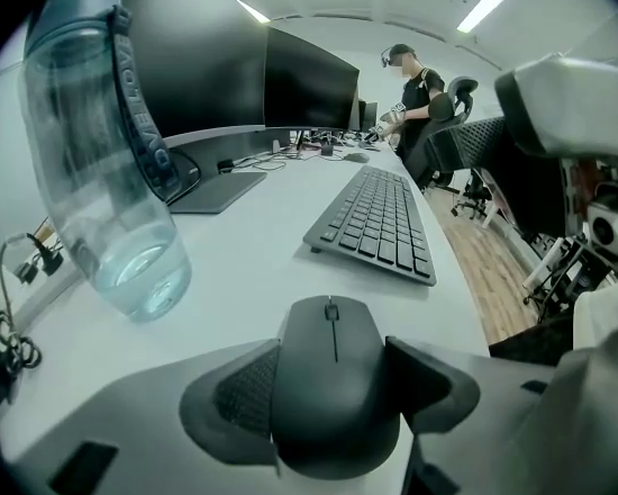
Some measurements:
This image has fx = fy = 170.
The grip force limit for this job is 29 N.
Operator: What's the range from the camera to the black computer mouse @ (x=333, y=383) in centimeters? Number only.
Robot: 7
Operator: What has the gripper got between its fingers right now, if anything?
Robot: a dark computer mouse
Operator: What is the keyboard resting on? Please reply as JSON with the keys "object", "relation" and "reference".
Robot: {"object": "keyboard", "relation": "on", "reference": "white desk"}
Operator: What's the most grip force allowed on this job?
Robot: 29 N
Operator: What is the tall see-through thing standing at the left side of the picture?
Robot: It is a clear bottle with a little liquid in it.
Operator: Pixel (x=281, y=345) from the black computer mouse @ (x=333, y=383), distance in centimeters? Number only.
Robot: 4
